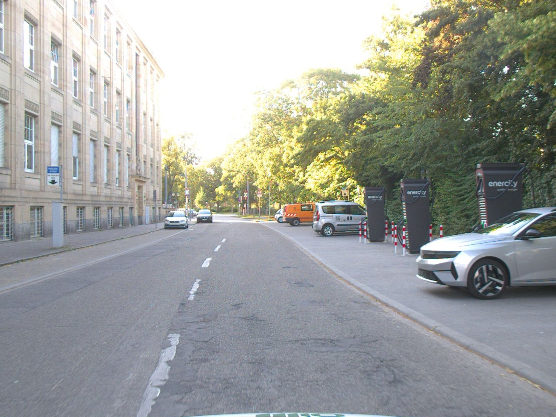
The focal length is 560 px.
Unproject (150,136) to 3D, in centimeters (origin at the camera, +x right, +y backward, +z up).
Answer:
(-1289, -5674, 701)

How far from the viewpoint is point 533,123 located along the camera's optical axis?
17.2 metres

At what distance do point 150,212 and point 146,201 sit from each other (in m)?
2.84

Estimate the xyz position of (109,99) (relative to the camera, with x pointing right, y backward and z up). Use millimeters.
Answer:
(-12144, -40274, 7461)

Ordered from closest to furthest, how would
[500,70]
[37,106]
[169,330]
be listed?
1. [169,330]
2. [500,70]
3. [37,106]

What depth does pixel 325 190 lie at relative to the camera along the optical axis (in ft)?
178

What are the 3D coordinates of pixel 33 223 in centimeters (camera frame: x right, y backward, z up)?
(-1146, -2610, -69)

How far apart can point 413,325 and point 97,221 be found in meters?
32.2

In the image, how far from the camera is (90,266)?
1668 centimetres

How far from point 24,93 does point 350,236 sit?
17.7 meters

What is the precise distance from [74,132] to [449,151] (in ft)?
69.1

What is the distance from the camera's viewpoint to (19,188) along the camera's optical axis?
24.5 metres

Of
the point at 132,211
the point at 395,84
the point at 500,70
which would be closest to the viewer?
the point at 500,70

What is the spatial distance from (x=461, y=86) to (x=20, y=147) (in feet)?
60.7

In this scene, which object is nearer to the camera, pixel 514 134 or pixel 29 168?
pixel 514 134

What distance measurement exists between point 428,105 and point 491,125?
13.1ft

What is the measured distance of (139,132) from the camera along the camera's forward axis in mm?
50159

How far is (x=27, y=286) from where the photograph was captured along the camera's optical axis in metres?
12.3

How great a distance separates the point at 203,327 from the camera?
7.48 meters

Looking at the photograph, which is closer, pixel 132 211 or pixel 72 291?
pixel 72 291

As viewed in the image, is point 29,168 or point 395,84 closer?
point 395,84

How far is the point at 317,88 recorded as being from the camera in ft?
214

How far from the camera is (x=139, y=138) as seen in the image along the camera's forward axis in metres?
50.2
